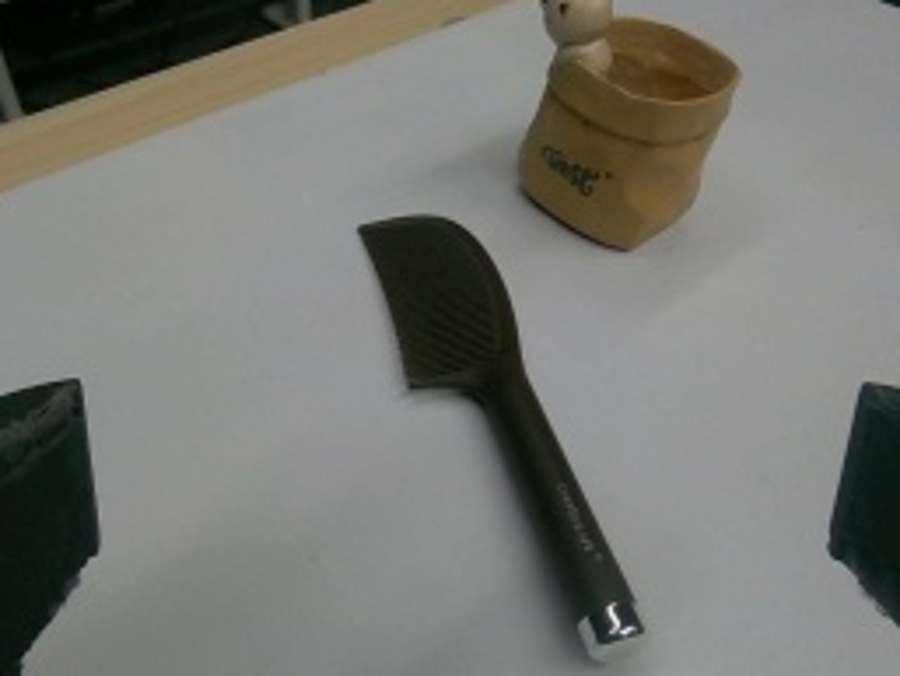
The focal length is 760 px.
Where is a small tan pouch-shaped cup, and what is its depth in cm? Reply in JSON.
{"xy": [625, 127], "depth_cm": 31.3}
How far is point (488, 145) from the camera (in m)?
0.412
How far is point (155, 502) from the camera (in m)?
0.260
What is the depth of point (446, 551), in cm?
25.2
